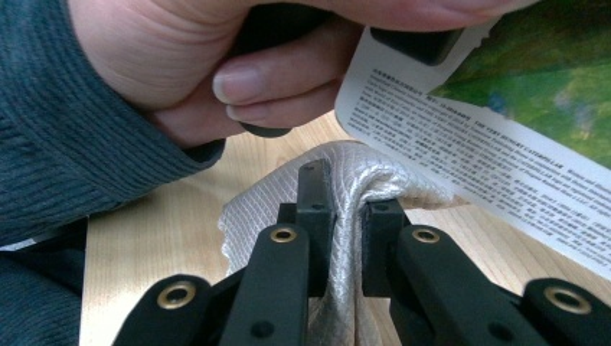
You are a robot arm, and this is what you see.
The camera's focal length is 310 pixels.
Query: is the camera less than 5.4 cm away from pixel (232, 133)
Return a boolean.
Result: False
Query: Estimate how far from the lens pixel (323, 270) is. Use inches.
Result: 3.8 in.
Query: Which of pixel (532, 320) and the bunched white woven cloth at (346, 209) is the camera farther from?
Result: The bunched white woven cloth at (346, 209).
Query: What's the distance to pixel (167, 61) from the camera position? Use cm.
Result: 6.4 cm.
